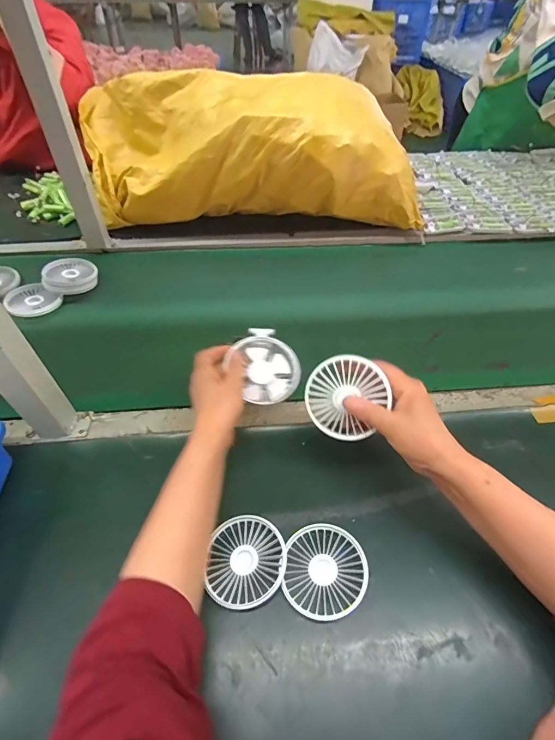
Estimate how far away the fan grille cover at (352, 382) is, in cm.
41.3
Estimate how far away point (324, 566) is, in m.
0.41
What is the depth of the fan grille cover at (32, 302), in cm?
68.5
